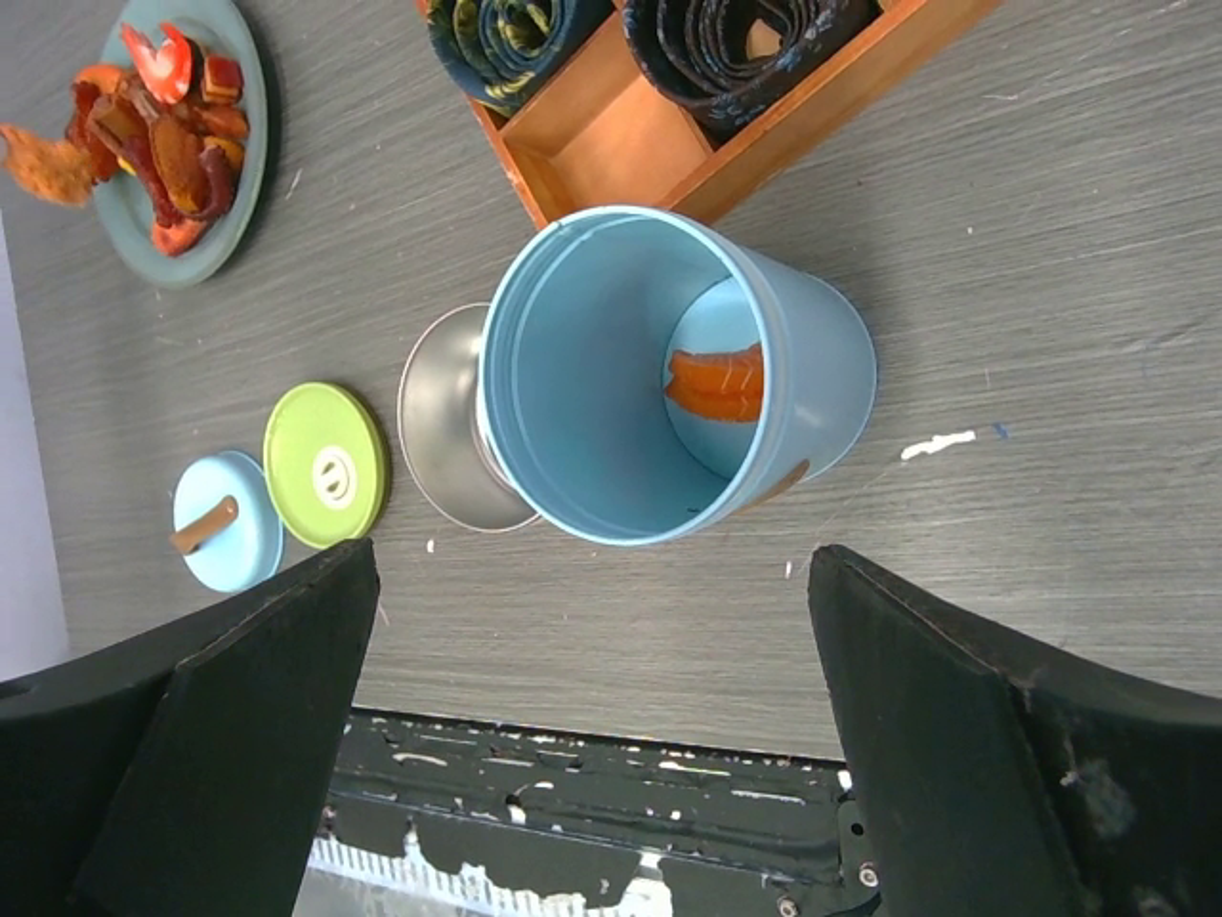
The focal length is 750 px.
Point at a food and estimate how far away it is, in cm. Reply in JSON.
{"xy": [715, 386], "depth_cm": 35.3}
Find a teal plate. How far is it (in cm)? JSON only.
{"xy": [184, 268], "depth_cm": 55.9}
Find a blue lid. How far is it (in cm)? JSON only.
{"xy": [235, 558], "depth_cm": 55.6}
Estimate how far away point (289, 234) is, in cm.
52.6
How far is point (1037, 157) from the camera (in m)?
0.300
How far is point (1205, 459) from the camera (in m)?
0.283
